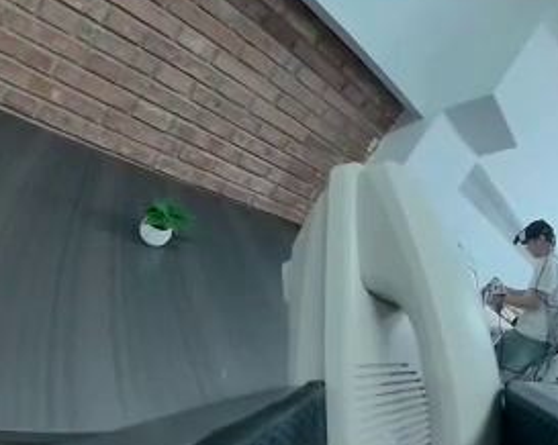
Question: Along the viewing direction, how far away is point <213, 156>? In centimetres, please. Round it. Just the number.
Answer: 106

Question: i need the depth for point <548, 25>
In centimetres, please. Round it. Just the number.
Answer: 76

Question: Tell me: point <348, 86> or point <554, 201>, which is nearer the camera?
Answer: point <348, 86>

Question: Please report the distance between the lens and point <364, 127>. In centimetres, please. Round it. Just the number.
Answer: 119

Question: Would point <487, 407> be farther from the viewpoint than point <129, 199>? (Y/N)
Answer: N

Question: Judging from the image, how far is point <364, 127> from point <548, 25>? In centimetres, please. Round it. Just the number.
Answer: 86

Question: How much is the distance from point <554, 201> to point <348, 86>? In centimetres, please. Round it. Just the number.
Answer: 226

